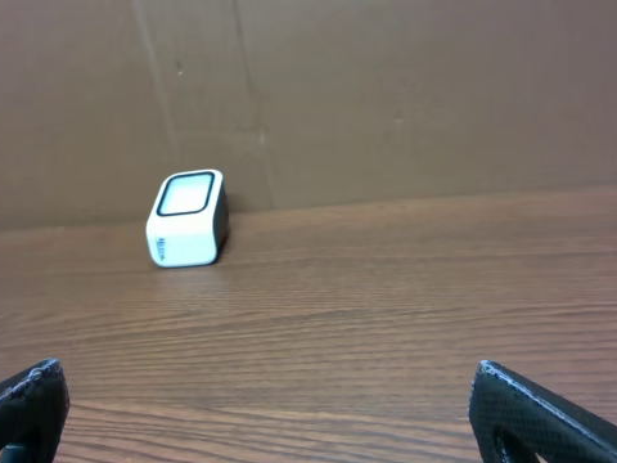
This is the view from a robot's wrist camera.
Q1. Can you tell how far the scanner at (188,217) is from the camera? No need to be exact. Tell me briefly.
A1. Approximately 508 mm.

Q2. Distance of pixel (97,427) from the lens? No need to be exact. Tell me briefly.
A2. Pixel (97,427) sits about 312 mm away.

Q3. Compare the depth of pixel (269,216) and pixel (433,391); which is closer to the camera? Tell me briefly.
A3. That's pixel (433,391).

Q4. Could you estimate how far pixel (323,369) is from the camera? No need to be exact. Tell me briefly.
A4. 344 mm.

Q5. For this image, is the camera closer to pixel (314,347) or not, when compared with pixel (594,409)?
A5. No

